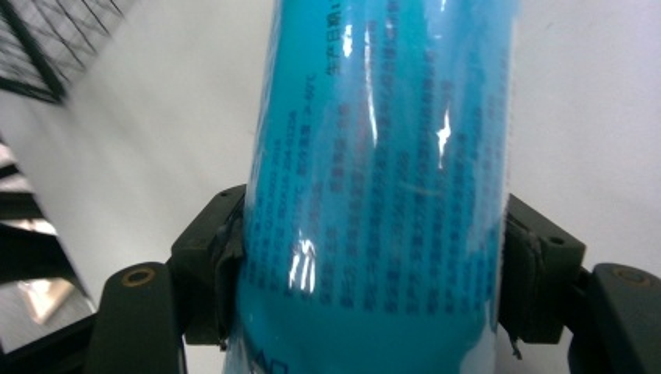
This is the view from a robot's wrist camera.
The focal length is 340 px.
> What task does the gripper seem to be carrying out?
Grasping a packaged item
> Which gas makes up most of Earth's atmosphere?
Nitrogen makes up most of Earth's atmosphere.
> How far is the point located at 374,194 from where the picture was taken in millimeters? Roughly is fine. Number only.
58
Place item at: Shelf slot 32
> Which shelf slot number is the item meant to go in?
Slot 32
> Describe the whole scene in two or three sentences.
A shiny blue package covered in small printed Chinese text is positioned between two black gripper fingers. Behind it is a pale, plain surface, and part of a dark wire mesh shows in the upper left corner.
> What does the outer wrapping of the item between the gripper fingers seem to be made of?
It seems to be made of shiny, clear plastic film.
